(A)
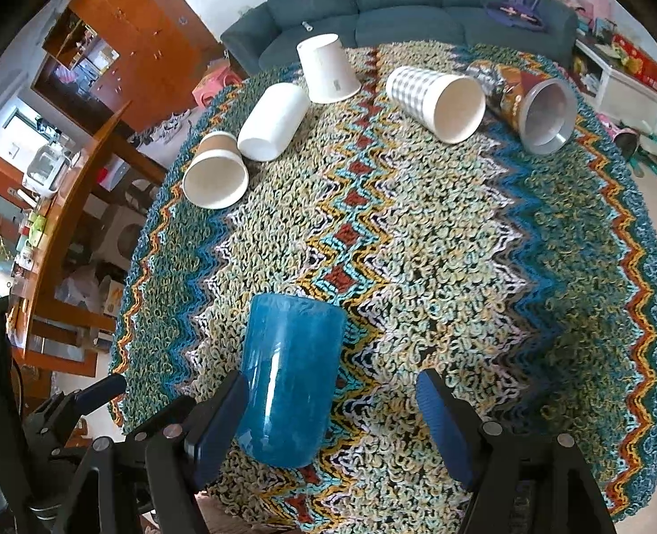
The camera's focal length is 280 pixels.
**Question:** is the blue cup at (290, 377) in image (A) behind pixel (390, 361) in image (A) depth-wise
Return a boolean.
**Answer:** false

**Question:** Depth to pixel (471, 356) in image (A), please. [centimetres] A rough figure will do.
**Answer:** about 16 cm

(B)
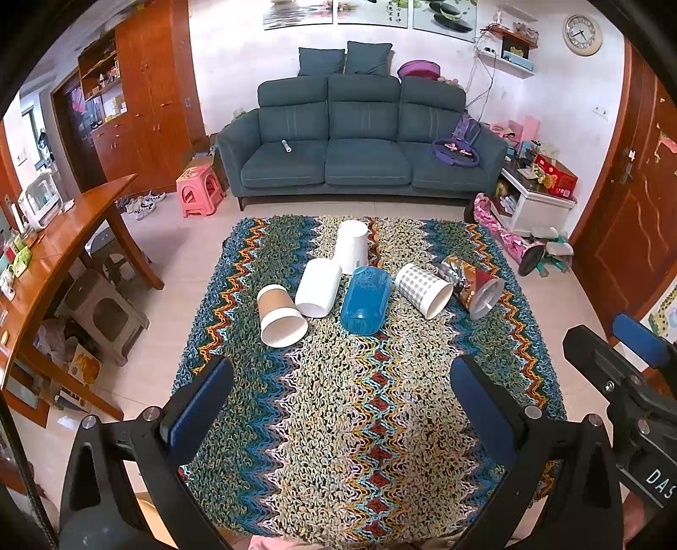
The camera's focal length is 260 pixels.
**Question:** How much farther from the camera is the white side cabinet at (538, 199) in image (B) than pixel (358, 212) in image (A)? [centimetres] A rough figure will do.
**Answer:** 111 cm

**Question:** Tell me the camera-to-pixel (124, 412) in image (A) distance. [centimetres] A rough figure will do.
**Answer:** about 24 cm

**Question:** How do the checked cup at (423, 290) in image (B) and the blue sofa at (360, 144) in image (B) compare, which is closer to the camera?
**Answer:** the checked cup

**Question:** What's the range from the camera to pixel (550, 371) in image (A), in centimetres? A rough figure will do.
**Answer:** about 13 cm

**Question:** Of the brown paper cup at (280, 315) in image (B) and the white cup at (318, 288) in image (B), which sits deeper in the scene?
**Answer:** the white cup

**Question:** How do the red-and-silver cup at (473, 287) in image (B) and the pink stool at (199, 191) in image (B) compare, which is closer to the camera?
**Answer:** the red-and-silver cup

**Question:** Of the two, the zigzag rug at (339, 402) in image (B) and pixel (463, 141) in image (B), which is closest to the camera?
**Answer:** the zigzag rug at (339, 402) in image (B)

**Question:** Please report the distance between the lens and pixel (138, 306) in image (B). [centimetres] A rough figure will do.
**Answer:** about 124 cm

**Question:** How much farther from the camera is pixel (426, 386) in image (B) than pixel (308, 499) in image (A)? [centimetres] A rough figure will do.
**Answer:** 20 cm

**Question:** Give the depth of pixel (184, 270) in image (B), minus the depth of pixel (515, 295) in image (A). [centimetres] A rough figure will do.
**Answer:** 127 cm

